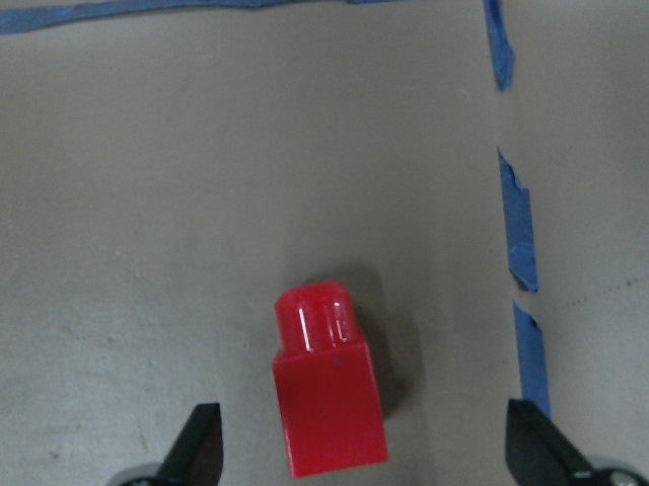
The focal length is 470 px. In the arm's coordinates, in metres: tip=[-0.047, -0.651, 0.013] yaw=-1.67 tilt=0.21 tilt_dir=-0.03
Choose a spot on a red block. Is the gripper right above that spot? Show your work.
Red block: at (328, 394)
Spot straight below the gripper: (361, 412)
Gap right in the image ≈ -0.011 m
Gap up in the image ≈ 0.010 m
Image right, in the arm's axes = (cos(yaw), sin(yaw)) = (cos(-1.67), sin(-1.67)) = (-0.099, -0.995)
Image up, in the arm's axes = (-sin(yaw), cos(yaw)) = (0.995, -0.099)
Move = gap right × image right + gap up × image up = -0.011 × (-0.099, -0.995) + 0.010 × (0.995, -0.099) = (0.011, 0.010) m
Target = tip + move = (-0.047, -0.651) + (0.011, 0.010) = (-0.036, -0.641) m
Distance to move = √(0.011² + 0.010²) = 0.015 m
Lined up (within 0.02 m)? 0.015 < 0.02, so yes
